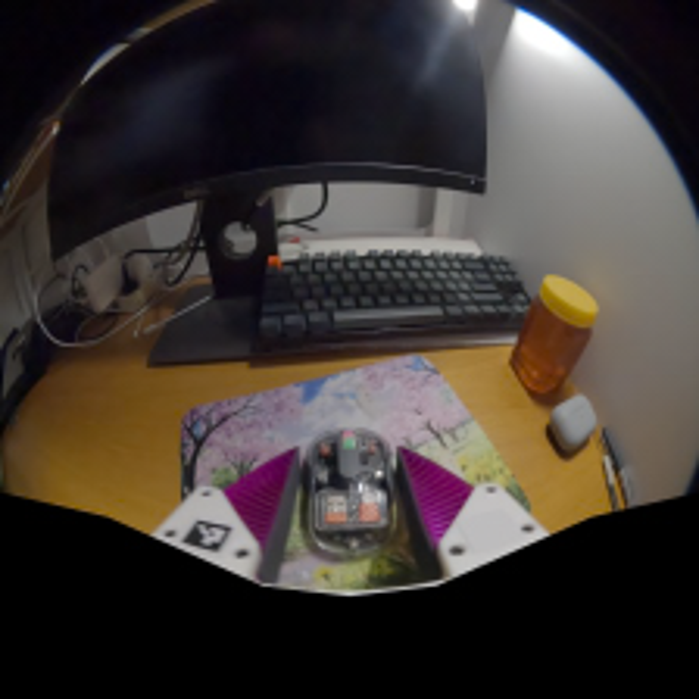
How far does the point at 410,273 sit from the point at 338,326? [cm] Approx. 11.9 cm.
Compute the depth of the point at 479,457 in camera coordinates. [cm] Approx. 20.2 cm.
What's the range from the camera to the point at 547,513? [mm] Approx. 153 mm.
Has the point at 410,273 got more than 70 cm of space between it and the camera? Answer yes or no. No.
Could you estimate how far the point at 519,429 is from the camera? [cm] Approx. 22.4 cm.
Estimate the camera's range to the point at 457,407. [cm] Approx. 24.3 cm.
